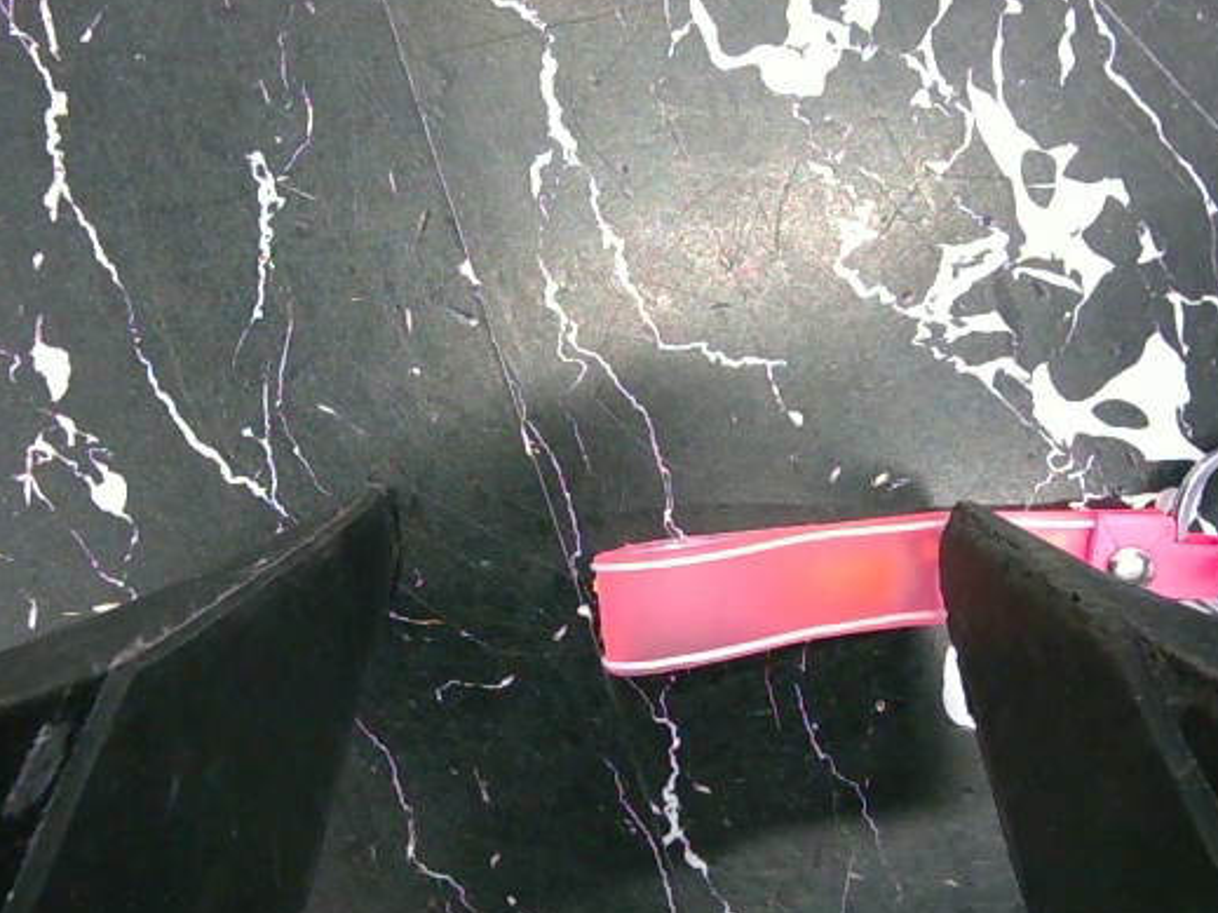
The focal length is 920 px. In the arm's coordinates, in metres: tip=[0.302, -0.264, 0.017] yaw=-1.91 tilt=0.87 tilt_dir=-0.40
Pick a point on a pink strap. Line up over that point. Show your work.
Pink strap: at (808, 587)
Where the gripper would land: (660, 521)
Error right in the picture ≈ 0.023 m
Error up in the picture ≈ -0.009 m
Picture right, in the arm's axes = (cos(yaw), sin(yaw)) = (cos(-1.91), sin(-1.91)) = (-0.333, -0.943)
Picture up, in the arm's axes = (-sin(yaw), cos(yaw)) = (0.943, -0.333)
Move = error right × picture right + error up × picture up = 0.023 × (-0.333, -0.943) + (-0.009) × (0.943, -0.333) = (-0.016, -0.019) m
Target = tip + move = (0.302, -0.264) + (-0.016, -0.019) = (0.286, -0.283) m
Distance to move = √((-0.016)² + (-0.019)²) = 0.025 m
Already lined up (within 0.02 m)? 0.025 ≥ 0.02, so no
